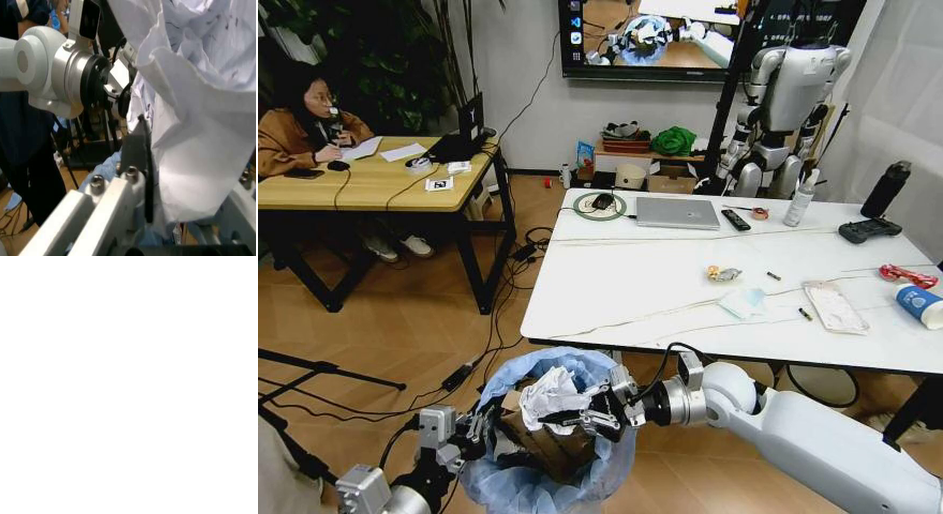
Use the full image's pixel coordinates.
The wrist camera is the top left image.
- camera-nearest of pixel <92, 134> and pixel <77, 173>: pixel <77, 173>
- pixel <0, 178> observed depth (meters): 2.20
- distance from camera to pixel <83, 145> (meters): 2.42
